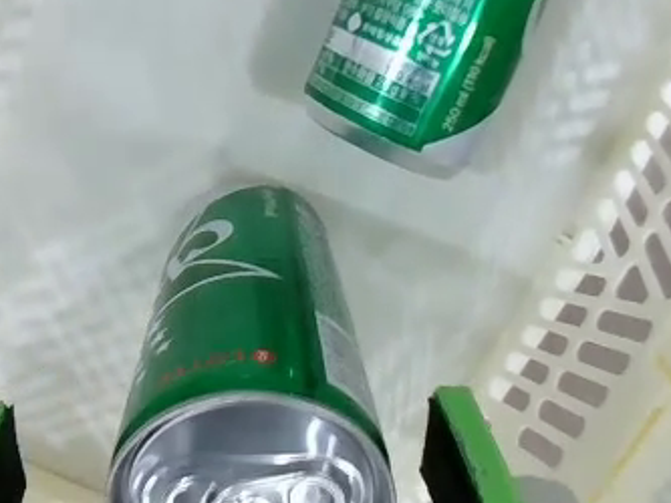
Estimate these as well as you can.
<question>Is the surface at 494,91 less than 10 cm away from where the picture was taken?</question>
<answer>no</answer>
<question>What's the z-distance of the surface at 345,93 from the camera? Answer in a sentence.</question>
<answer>The surface at 345,93 has a depth from the camera of 18.8 cm.</answer>
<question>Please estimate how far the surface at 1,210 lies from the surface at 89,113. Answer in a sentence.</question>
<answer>As the crow flies, the surface at 1,210 to the surface at 89,113 is 4.7 cm.</answer>
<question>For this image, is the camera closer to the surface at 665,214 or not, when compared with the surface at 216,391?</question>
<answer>no</answer>
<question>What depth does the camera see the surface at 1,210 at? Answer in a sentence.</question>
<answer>The image puts the surface at 1,210 at a depth of 22.8 cm.</answer>
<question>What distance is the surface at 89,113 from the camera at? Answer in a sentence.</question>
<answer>Measured from the camera, the surface at 89,113 is 22.0 cm away.</answer>
